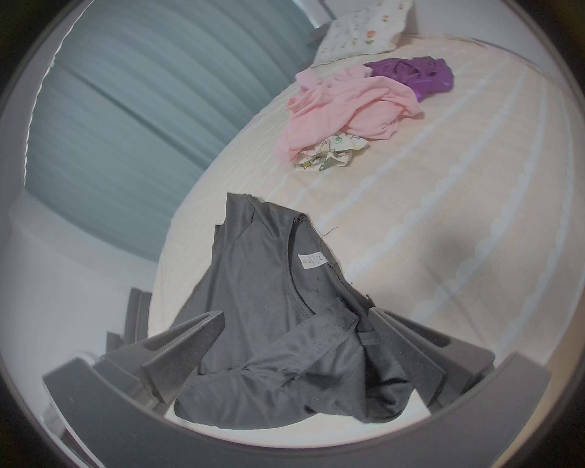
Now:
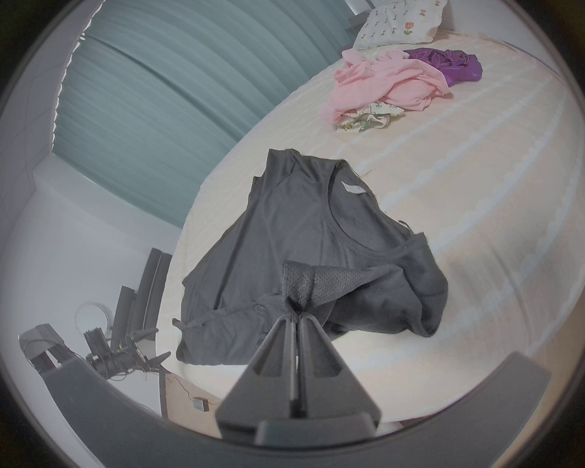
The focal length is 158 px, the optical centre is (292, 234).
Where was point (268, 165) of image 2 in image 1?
[227, 212]
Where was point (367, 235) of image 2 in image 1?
[332, 312]
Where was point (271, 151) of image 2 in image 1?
[229, 195]
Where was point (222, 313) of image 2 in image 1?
[206, 380]
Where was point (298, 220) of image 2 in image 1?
[261, 285]
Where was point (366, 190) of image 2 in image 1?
[327, 258]
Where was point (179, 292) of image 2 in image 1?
hidden
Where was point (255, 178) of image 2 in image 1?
[216, 227]
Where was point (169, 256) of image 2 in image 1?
[149, 297]
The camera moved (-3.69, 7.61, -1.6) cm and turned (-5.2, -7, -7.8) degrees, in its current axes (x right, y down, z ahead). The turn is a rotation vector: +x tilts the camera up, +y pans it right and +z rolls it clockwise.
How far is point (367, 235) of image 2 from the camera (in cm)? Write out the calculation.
In image 1: (332, 312)
Lens distortion: too large to triangulate
Depth by eye ≈ 17.5 cm
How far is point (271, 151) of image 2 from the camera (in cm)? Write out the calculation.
In image 1: (229, 195)
Lens distortion: too large to triangulate
Depth by eye ≈ 39.2 cm
